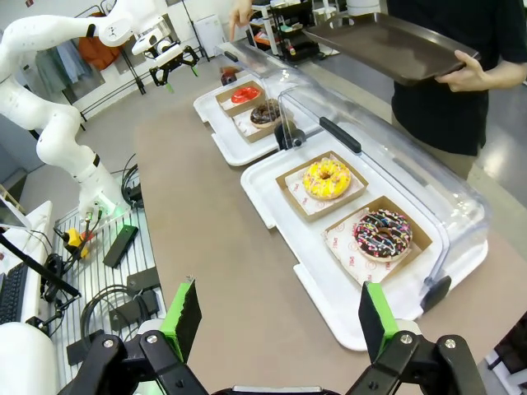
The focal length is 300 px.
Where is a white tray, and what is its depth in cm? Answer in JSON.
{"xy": [333, 291], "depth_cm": 45.3}
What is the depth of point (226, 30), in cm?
366.7
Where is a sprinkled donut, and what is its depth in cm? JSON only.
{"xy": [383, 232], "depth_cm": 45.4}
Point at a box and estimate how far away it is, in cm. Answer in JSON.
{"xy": [300, 201], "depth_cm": 58.8}
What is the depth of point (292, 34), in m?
2.812
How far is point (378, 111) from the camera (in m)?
2.086
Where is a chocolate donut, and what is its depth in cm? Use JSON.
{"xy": [266, 113], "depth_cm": 79.3}
